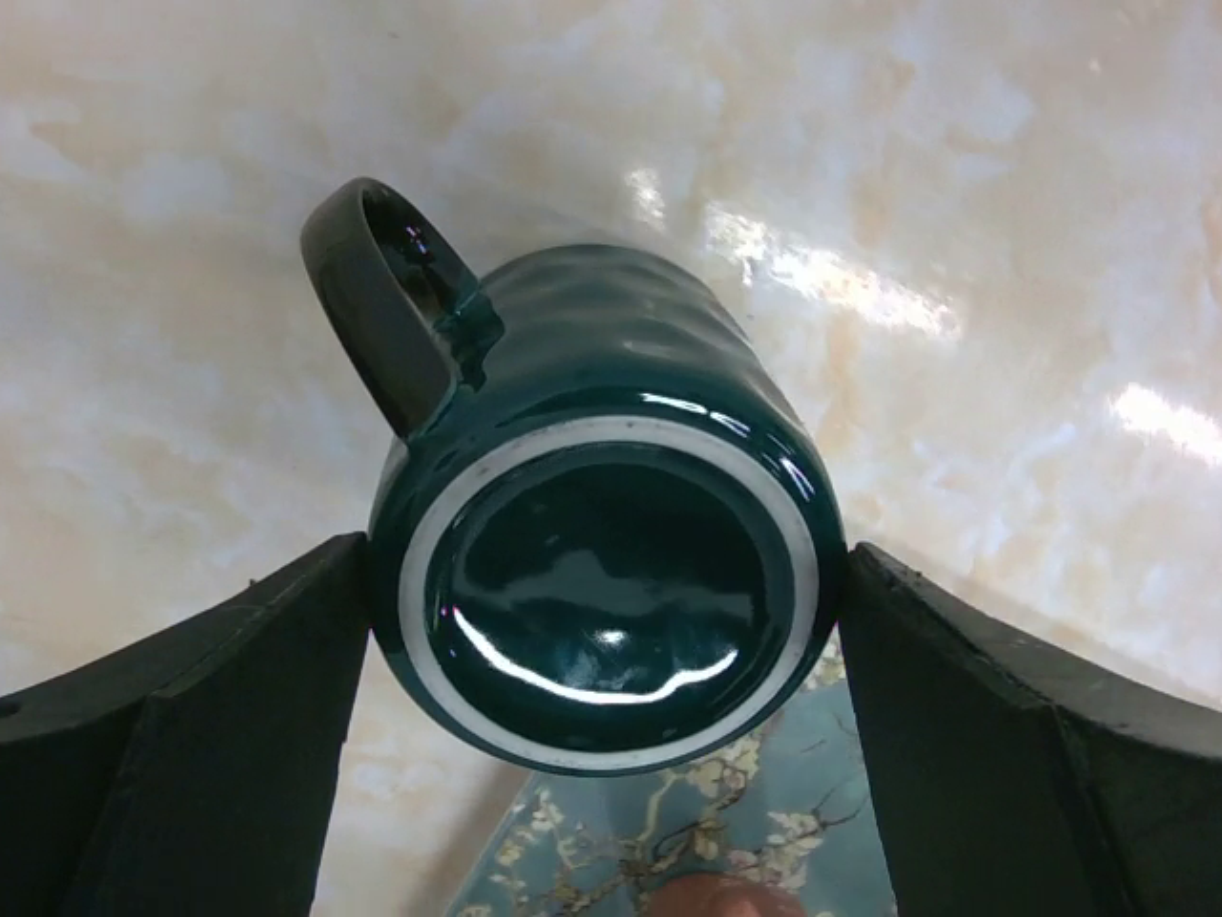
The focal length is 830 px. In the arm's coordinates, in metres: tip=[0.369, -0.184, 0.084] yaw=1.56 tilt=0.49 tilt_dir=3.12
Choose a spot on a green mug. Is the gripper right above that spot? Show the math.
Green mug: at (606, 539)
Spot straight below the gripper: (599, 565)
Offset right in the picture ≈ 0.001 m
Offset up in the picture ≈ 0.014 m
Picture right, in the arm's axes = (cos(yaw), sin(yaw)) = (cos(1.56), sin(1.56)) = (0.011, 1.000)
Picture up, in the arm's axes = (-sin(yaw), cos(yaw)) = (-1.000, 0.011)
Move = offset right × picture right + offset up × picture up = 0.001 × (0.011, 1.000) + 0.014 × (-1.000, 0.011) = (-0.014, 0.001) m
Goal = tip + move = (0.369, -0.184) + (-0.014, 0.001) = (0.355, -0.183) m
Length of the move = √((-0.014)² + 0.001²) = 0.014 m
Lined up (within 0.02 m)? 0.014 < 0.02, so yes
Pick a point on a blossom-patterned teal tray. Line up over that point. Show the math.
Blossom-patterned teal tray: at (757, 812)
Spot straight below the gripper: (599, 565)
Offset right in the picture ≈ 0.050 m
Offset up in the picture ≈ -0.129 m
Picture right, in the arm's axes = (cos(yaw), sin(yaw)) = (cos(1.56), sin(1.56)) = (0.011, 1.000)
Picture up, in the arm's axes = (-sin(yaw), cos(yaw)) = (-1.000, 0.011)
Move = offset right × picture right + offset up × picture up = 0.050 × (0.011, 1.000) + (-0.129) × (-1.000, 0.011) = (0.130, 0.049) m
Goal = tip + move = (0.369, -0.184) + (0.130, 0.049) = (0.499, -0.135) m
Length of the move = √(0.130² + 0.049²) = 0.139 m
Lined up before moving (within 0.02 m)? 0.139 ≥ 0.02, so no
